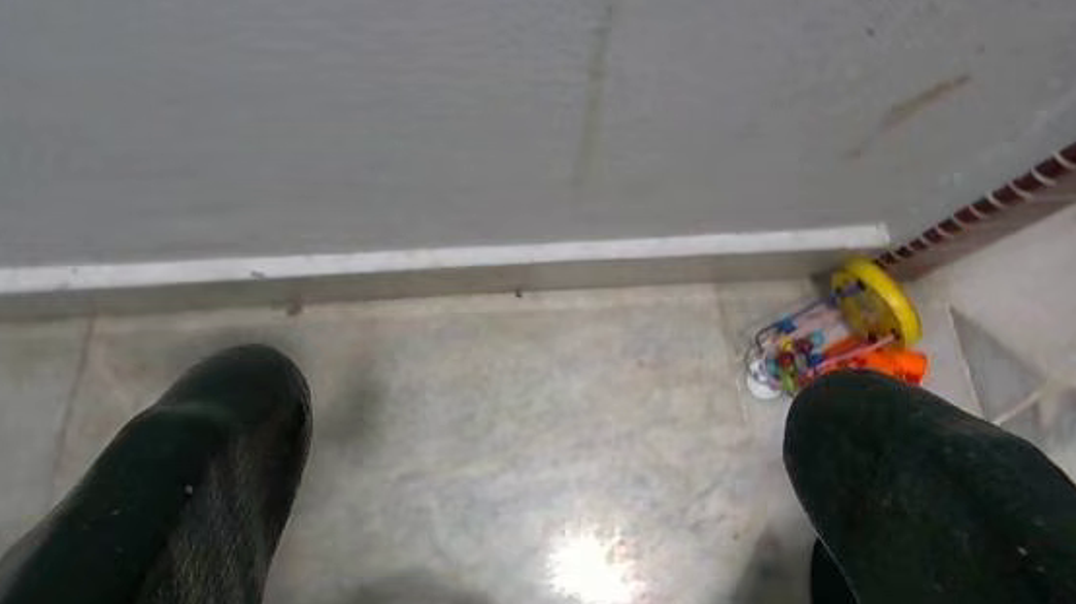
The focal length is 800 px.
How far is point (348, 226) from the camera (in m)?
0.556
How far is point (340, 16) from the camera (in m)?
0.330
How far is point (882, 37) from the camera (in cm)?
37.0
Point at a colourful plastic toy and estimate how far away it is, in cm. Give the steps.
Pixel: (865, 327)
Endpoints: (755, 333), (918, 318)
Apparent size = √((918 − 755)² + (333 − 318)²) = 164 px
Real size ≈ 13.0 cm
Distance = focal length × real size ÷ apparent size = 800 × 13.0 ÷ 164 = 63.4 cm
